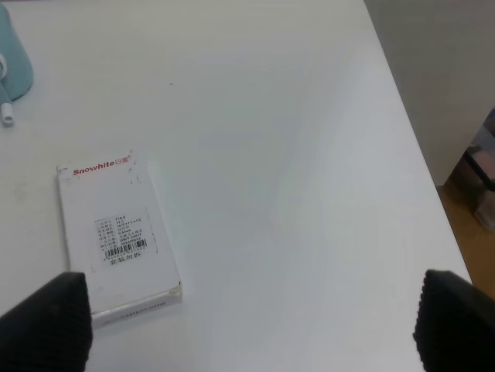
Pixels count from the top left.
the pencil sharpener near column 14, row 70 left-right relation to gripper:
left
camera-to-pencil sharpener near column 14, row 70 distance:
46.6 centimetres
